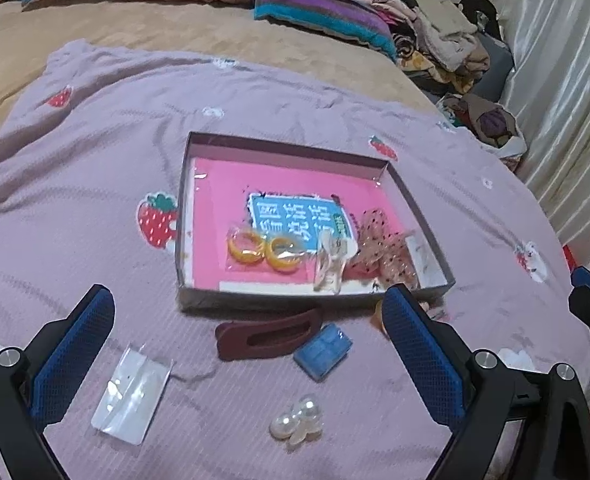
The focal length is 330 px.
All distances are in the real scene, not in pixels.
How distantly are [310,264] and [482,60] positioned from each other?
1.94 metres

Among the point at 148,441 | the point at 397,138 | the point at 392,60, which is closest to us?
the point at 148,441

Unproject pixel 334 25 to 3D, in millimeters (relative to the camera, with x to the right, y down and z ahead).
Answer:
(175, -793, 1058)

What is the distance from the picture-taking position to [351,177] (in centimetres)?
49.4

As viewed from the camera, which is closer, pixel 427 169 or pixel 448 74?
pixel 427 169

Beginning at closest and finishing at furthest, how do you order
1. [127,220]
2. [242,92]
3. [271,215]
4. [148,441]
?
[148,441] → [127,220] → [271,215] → [242,92]

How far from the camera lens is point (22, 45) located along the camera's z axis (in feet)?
1.62

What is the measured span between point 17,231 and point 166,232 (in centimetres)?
16.4

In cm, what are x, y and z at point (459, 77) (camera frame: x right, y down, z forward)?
(101.5, -90.8, 163.0)

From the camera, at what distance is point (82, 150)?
329mm

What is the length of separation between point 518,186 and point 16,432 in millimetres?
897

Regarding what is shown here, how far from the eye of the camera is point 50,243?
0.26 metres

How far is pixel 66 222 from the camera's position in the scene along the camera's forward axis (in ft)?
0.91

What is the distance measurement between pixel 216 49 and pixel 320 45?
1.444 feet

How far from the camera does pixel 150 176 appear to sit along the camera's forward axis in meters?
0.35

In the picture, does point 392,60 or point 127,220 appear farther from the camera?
point 392,60

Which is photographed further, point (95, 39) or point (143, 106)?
point (95, 39)

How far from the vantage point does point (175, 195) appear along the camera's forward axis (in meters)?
0.35

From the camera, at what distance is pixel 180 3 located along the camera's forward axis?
96.3cm

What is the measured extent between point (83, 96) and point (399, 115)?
2.197 ft

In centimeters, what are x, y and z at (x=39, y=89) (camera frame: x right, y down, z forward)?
(-40.8, -23.5, 37.7)

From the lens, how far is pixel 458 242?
0.47m

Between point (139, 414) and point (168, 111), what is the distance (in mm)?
408
